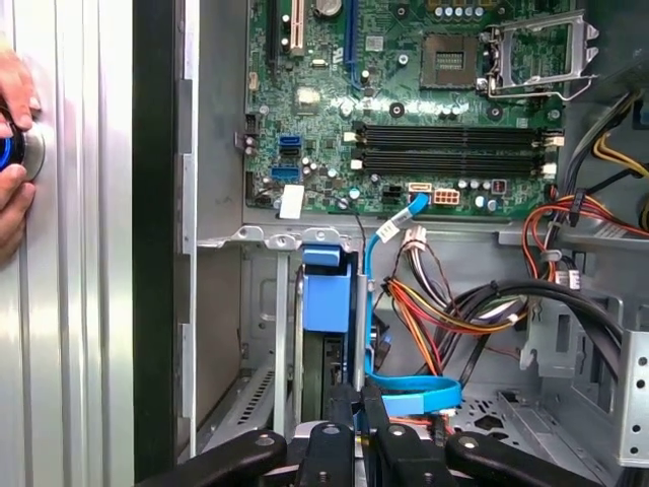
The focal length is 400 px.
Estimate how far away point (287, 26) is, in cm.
30.7
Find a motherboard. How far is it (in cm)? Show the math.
Pixel: (372, 111)
Endpoints: (246, 103), (562, 110)
Apparent span = sqrt((562 - 246)^2 + (110 - 103)^2) = 316 px
True span: about 24.4 cm
Distance from the camera = focal length * true span / apparent span = 400 * 24.4 / 316 = 30.9 cm
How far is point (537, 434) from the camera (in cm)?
27.8
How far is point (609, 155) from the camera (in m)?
0.266
